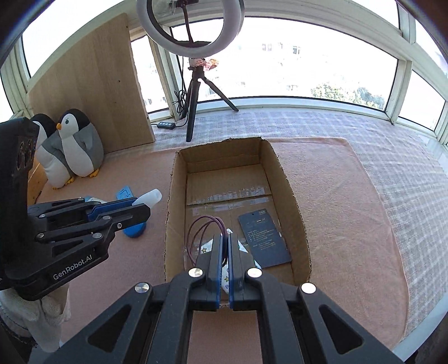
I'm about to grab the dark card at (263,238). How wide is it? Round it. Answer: approximately 5 cm
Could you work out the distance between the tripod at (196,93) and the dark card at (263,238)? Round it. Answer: approximately 36 cm
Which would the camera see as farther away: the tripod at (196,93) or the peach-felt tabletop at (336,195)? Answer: the tripod
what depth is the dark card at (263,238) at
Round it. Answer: approximately 25 cm
